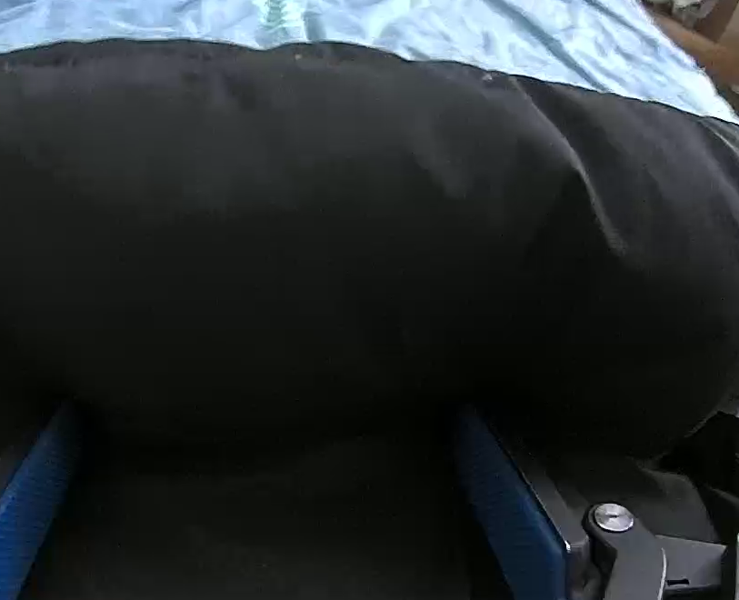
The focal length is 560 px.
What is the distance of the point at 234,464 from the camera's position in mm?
104

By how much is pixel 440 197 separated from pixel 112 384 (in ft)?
0.194

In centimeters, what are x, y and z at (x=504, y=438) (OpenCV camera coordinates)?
(2.5, 2.5, 9.8)

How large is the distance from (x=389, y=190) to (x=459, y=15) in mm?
581

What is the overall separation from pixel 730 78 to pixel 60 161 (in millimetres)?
1790

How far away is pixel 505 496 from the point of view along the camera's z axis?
0.298 feet

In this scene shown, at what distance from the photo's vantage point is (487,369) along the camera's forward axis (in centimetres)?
10.0

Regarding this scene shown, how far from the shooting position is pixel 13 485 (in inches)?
2.70

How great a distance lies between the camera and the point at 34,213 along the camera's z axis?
70 mm

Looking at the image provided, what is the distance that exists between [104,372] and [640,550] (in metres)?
0.087

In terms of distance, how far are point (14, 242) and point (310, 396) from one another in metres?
0.053

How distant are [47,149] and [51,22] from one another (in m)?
0.436

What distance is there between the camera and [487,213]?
8.4 cm

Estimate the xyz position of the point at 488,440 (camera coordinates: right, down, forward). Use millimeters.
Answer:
(23, 26, 100)

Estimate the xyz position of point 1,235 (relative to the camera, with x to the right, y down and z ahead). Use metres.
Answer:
(-0.053, -0.009, 0.069)

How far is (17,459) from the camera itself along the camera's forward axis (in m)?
0.074

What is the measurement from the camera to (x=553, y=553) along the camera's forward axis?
0.242 ft

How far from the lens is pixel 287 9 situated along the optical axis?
1.564ft
